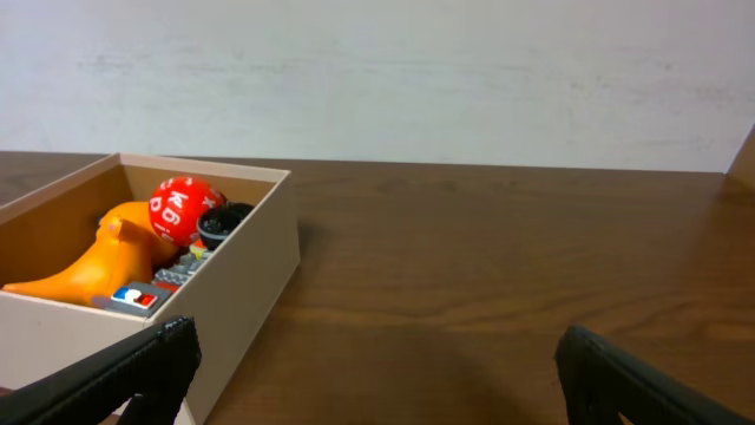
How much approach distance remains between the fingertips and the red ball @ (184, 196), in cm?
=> 22.2 cm
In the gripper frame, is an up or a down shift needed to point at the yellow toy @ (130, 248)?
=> Down
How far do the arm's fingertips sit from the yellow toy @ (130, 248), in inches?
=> 10.9 in
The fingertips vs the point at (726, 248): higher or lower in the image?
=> Lower
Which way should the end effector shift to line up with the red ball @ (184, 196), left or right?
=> Left
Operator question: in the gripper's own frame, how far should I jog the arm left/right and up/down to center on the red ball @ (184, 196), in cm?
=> Left: 16.0 cm, down: 5.0 cm
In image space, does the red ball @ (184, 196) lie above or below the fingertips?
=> Above
